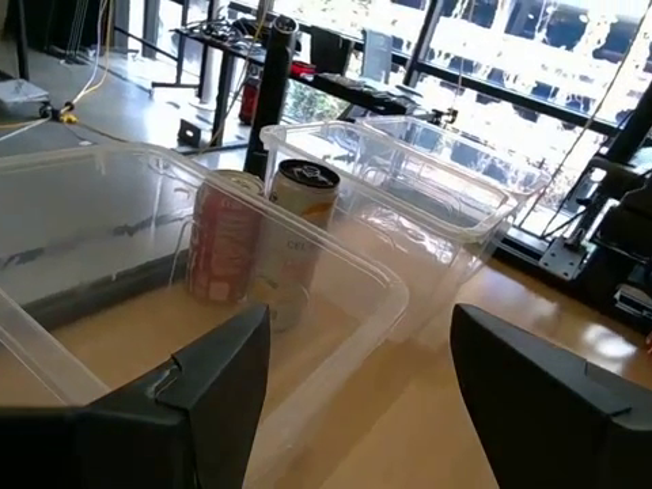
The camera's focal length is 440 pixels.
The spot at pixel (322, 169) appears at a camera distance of 40.4 cm.
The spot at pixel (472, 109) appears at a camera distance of 341.8 cm.
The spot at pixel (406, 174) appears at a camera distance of 63.8 cm.
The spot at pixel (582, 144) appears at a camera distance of 306.5 cm.
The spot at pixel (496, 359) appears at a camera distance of 8.4 cm.
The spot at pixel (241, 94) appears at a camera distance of 321.7 cm.
